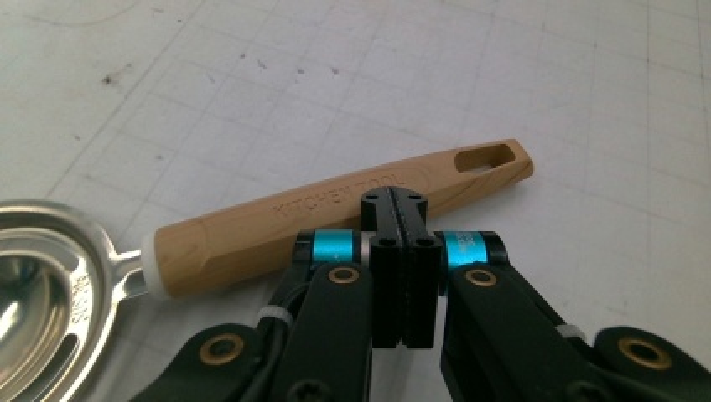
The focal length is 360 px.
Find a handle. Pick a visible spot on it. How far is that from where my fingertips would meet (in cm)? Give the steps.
Where the fingertips would meet: at (388, 221), depth ≈ 11.2 cm
Handle: at (252, 230), depth ≈ 9.9 cm
Ahead = object depth - fingertip depth = 9.9 - 11.2 = -1.3 cm
Right of the fingertips ≈ -3.8 cm
Down from the fingertips ≈ 0.2 cm
Distance = √(ahead² + right² + down²) = √((-1.3)² + (-3.8)² + 0.2²) = 4.0 cm
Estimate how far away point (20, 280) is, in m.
0.104
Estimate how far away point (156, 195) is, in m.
0.119
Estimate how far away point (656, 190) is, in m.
0.131
